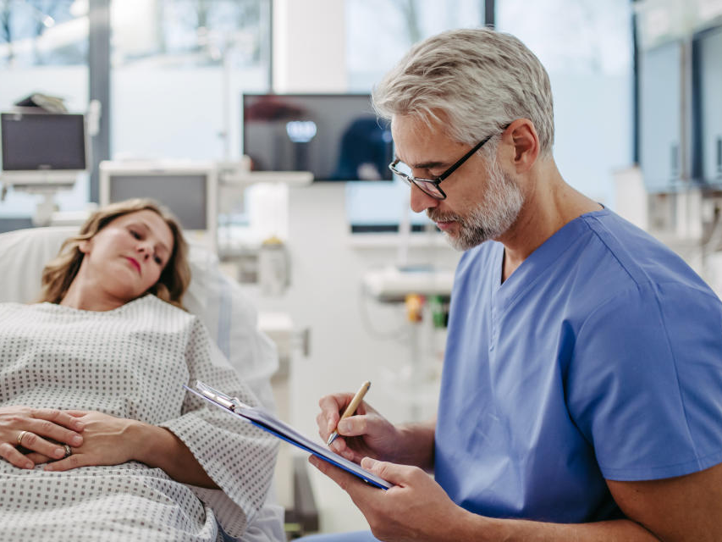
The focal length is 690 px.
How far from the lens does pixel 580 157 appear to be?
3878mm

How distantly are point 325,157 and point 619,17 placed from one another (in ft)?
6.44

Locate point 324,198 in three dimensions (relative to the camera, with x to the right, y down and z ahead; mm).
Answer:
(-173, -343, 3291)

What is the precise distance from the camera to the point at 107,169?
2370 mm

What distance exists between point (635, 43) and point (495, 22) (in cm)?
82

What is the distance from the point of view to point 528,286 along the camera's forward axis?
114 centimetres

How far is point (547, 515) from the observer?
40.7 inches

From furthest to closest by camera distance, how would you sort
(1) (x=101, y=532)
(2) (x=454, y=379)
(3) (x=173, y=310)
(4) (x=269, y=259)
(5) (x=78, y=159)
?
(4) (x=269, y=259)
(5) (x=78, y=159)
(3) (x=173, y=310)
(2) (x=454, y=379)
(1) (x=101, y=532)

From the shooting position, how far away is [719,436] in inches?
35.6

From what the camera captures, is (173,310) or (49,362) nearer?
(49,362)

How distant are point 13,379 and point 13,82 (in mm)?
2590

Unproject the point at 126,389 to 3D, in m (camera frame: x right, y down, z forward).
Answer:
(-0.46, 0.24, 1.37)

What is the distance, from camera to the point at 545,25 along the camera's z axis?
3.77 metres

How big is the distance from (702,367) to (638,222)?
2940 mm

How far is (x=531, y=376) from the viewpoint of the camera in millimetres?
1075

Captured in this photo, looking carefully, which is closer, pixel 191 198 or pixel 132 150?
pixel 191 198

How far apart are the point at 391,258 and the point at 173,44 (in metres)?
1.56

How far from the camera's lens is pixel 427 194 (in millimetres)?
1107

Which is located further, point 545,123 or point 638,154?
point 638,154

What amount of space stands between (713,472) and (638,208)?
2.98 meters

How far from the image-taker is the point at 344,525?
2542mm

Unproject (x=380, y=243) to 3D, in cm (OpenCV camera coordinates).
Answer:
(9, -13, 335)

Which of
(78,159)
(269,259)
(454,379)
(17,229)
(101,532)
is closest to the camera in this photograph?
(101,532)
